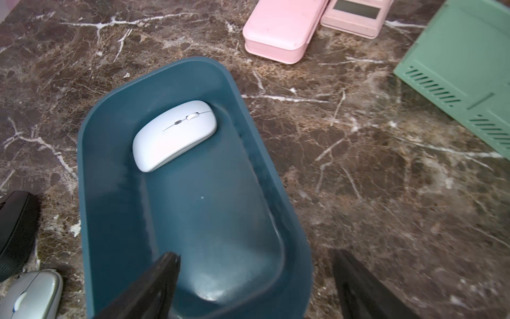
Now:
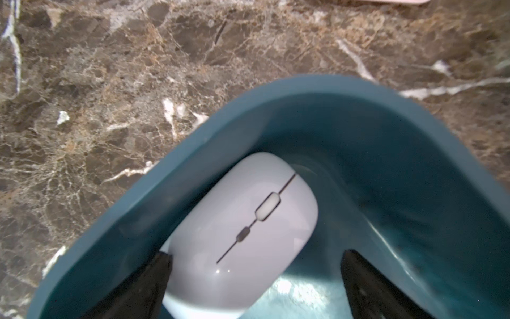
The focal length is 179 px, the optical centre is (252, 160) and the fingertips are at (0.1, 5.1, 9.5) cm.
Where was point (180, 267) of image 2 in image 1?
[146, 129]
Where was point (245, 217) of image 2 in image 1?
[181, 116]
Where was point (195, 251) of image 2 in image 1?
[155, 125]
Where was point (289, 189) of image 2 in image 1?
[204, 114]
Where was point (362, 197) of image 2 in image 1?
[239, 132]
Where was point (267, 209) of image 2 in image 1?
[191, 116]
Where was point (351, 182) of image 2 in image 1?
[236, 123]
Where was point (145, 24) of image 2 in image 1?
[178, 48]
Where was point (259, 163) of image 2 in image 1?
[197, 102]
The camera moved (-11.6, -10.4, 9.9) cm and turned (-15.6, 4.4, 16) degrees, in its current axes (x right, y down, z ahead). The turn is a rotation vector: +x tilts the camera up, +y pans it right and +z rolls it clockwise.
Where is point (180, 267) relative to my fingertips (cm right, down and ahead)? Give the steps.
Same point in image 1: (146, 129)
Lens distortion: small
With the camera's turn undone = (146, 129) rotated by (15.6, -4.4, -16) degrees = (106, 110)
Parallax in y = 110 - 267 = -157 px
Pixels from centre = 110 - 160 = -50 px
Depth = (focal length × move down - pixels from centre × move ahead) / parallax = (179 × (-10.4) - (-50) × 9.9) / (-157) = (-1861.6 - (-495)) / (-157) = -1366.6 / (-157) = 8.7 cm
Right of the camera ≈ -3.5 cm
Down from the camera ≈ 4.8 cm
From the fingertips = (right, down, depth) - fingertips = (-3.5, 4.8, 8.7) - (0.1, 5.1, 9.5) = (-3.6, -0.3, -0.8) cm
Between the fingers? maybe
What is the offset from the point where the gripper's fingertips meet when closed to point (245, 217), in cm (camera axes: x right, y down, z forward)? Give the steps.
Same point in image 1: (181, 116)
Lens distortion: small, but non-square pixels can throw off triangulation
Depth ≈ 9.5 cm
Right of the camera = (x - centre x) × depth / focal length = (245 - 252) × 9.5 / 179 = -0.4 cm
Down from the camera = (y - centre y) × depth / focal length = (217 - 160) × 9.5 / 179 = 3.0 cm
From the fingertips = (right, down, depth) - fingertips = (-0.4, 3.0, 9.5) - (0.1, 5.1, 9.5) = (-0.5, -2.1, 0.0) cm
Between the fingers? no
